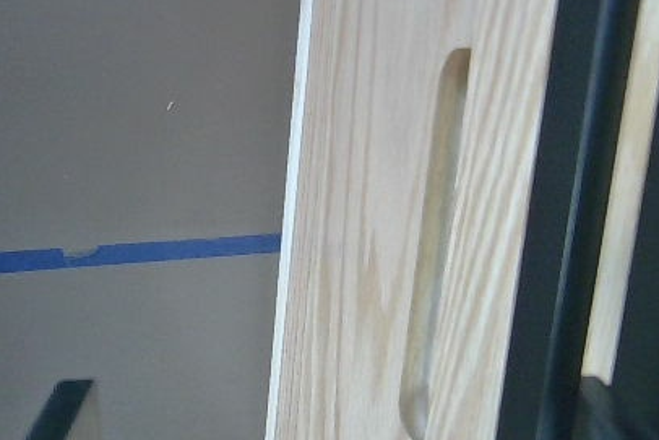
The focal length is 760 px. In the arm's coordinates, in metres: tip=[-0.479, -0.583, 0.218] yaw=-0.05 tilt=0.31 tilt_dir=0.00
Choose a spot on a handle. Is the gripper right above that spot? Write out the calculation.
Handle: pixel (551, 237)
Spot straight below the gripper: (169, 217)
Error right in the image ≈ 0.027 m
Error up in the image ≈ 0.040 m, ignoring height (the point only appears below the landing spot because of the viewpoint)
Image right, in the arm's axes = (cos(yaw), sin(yaw)) = (cos(-0.05), sin(-0.05)) = (0.999, -0.050)
Image up, in the arm's axes = (-sin(yaw), cos(yaw)) = (0.050, 0.999)
Move = error right × image right + error up × image up = 0.027 × (0.999, -0.050) + 0.040 × (0.050, 0.999) = (0.029, 0.039) m
Target = tip + move = (-0.479, -0.583) + (0.029, 0.039) = (-0.450, -0.544) m
Length of the move = √(0.029² + 0.039²) = 0.049 m
Lined up (within 0.02 m)? 0.049 ≥ 0.02, so no
